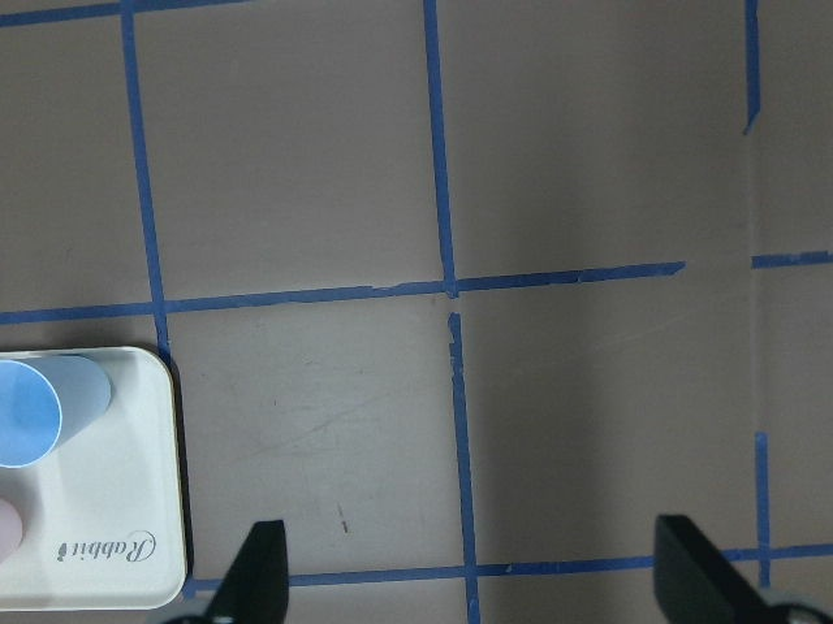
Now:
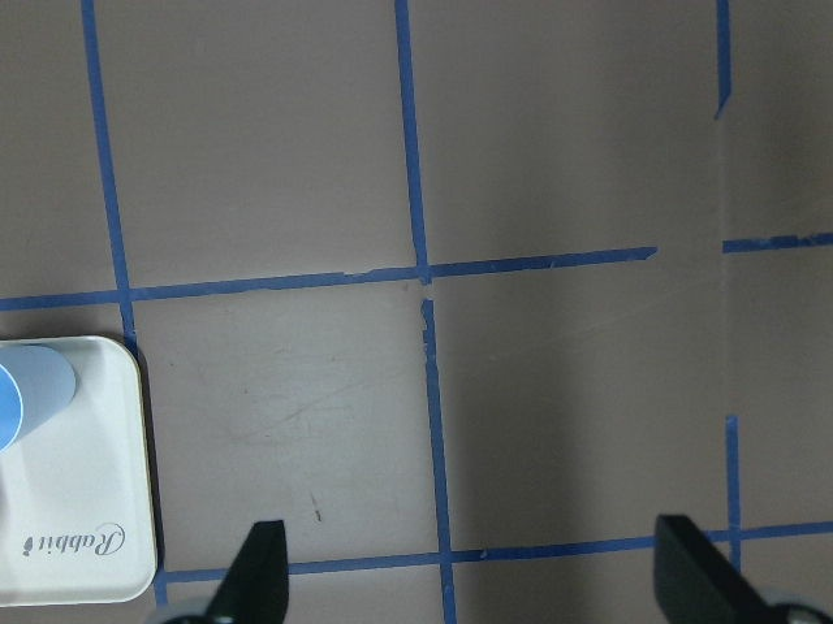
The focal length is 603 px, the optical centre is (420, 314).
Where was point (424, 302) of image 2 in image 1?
[452, 315]
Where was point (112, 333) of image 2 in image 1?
[147, 344]
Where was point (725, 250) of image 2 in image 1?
[754, 265]
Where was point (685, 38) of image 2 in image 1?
[713, 55]
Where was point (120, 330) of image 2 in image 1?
[154, 341]
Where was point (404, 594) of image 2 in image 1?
[429, 607]
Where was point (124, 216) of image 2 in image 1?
[160, 230]
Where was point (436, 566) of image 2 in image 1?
[461, 579]
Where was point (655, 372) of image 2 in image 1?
[683, 388]
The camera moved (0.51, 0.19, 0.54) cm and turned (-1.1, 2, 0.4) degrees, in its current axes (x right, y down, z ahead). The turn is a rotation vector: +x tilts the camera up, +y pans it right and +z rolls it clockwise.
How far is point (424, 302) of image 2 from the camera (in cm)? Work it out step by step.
In image 1: (452, 315)
Lens distortion: small
Without the rotation = (452, 315) rotated by (1.1, -2, -0.4) degrees = (431, 303)
Shift in x = 431 − 424 = 7 px, too small to triangulate
Depth ≈ 48.0 cm
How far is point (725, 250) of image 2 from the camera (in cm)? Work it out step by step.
In image 1: (754, 265)
Lens distortion: small
Without the rotation = (754, 265) rotated by (1.1, -2, -0.4) degrees = (727, 252)
Shift in x = 727 − 725 = 2 px, too small to triangulate
Depth ≈ 47.6 cm
